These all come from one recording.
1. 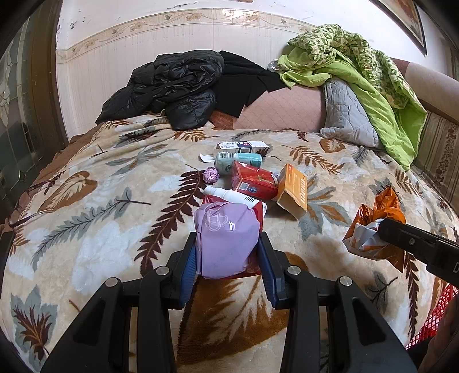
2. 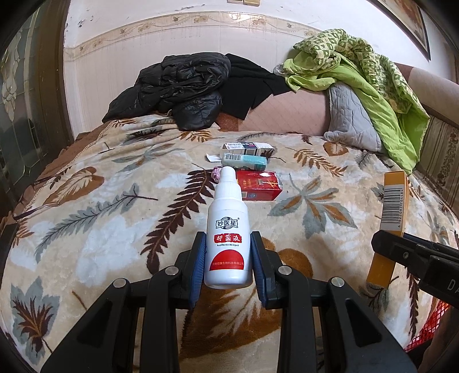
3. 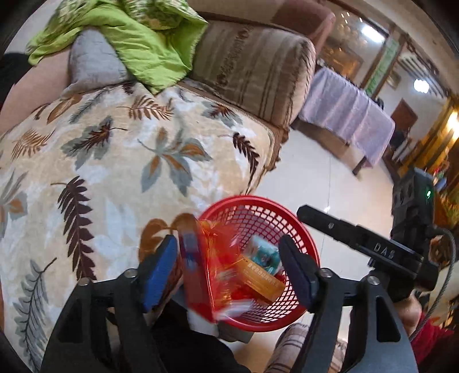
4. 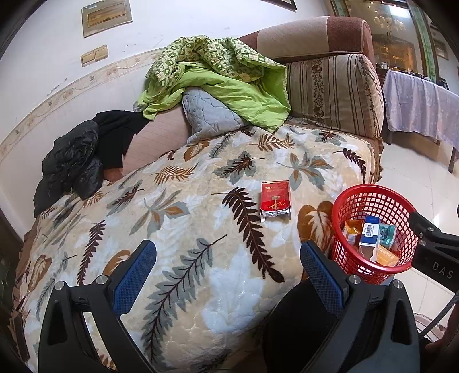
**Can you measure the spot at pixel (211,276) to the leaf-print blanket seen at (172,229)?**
138 mm

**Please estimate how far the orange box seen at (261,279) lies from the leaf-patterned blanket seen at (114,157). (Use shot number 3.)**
329 mm

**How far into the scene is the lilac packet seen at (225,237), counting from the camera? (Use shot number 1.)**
100 mm

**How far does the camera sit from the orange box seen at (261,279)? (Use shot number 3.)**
267 mm

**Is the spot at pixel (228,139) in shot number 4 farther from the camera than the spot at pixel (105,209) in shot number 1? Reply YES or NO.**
YES

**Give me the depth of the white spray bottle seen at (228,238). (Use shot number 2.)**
103 mm

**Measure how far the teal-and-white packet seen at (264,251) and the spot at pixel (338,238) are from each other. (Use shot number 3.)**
191 mm

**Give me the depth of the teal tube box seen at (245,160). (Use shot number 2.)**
290 mm

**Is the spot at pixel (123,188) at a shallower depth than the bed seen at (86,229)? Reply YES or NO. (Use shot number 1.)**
NO

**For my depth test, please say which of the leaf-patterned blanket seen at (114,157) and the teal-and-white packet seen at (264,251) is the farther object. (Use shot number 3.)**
the teal-and-white packet

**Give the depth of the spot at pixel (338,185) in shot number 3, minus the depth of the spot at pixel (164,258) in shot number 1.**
1127 mm

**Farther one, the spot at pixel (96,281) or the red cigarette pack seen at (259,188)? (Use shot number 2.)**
the red cigarette pack seen at (259,188)

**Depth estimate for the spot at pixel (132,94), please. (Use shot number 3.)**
422 mm

